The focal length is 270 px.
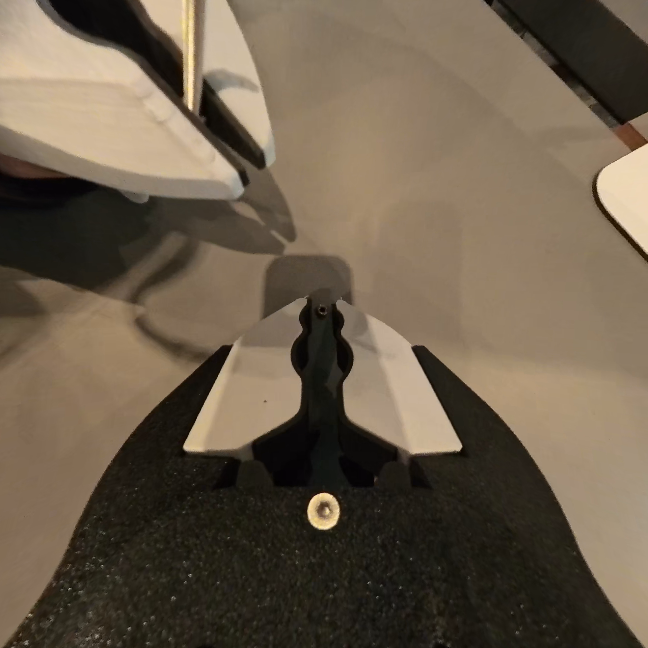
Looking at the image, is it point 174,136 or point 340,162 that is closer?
point 174,136

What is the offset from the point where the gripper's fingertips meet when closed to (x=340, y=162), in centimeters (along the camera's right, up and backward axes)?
(1.1, 9.5, -3.3)

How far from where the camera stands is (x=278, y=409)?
72 mm

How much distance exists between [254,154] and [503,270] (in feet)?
0.541

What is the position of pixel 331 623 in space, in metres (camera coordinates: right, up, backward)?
(0.001, -0.041, -0.037)

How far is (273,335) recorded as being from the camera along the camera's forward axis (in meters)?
0.100

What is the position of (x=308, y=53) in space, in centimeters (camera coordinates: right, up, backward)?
(-1.2, 19.9, -20.0)

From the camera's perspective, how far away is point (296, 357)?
95 millimetres

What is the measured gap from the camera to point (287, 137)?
17.7 cm

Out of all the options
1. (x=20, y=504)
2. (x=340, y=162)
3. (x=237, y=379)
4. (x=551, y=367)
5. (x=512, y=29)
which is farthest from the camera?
(x=512, y=29)

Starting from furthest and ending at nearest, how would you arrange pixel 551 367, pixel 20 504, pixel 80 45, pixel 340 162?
pixel 340 162 → pixel 551 367 → pixel 20 504 → pixel 80 45

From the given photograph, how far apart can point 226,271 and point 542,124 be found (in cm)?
25.5

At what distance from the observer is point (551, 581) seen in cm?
4.1

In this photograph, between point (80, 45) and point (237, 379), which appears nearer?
point (80, 45)

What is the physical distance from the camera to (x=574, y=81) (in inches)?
8.94

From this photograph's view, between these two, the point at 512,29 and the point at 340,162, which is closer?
the point at 340,162

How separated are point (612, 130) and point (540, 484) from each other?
30.1 centimetres

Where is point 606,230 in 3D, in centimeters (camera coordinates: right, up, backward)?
(18.9, 6.3, -18.2)

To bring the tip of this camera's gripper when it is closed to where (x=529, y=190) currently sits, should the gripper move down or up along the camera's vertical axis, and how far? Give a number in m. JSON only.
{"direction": "up", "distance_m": 0.081}

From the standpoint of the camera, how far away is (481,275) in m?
0.163

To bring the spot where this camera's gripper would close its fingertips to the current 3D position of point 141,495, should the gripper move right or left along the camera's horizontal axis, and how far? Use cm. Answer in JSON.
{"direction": "left", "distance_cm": 3.6}

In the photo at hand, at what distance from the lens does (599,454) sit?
14.0 cm

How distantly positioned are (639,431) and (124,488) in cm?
23.0

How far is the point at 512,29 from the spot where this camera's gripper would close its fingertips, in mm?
317

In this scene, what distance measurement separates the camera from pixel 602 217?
18.5 cm

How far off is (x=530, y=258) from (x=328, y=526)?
0.635ft

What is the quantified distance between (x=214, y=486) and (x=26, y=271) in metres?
0.162
